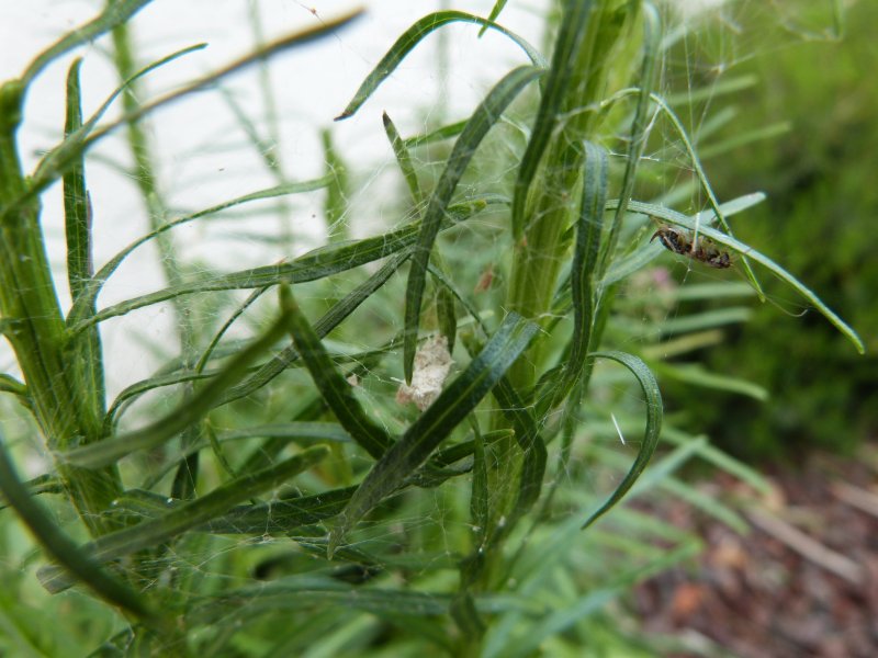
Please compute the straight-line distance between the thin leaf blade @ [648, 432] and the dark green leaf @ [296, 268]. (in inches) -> Best guess: 1.6 in.
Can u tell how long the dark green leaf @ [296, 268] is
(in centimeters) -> close to 4.7 cm
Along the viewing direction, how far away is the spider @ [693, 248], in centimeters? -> It's about 12.2 cm away.
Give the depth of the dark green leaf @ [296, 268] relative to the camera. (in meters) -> Depth: 0.109 m.
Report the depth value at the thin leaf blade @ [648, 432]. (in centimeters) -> Maybe 11.2 cm.
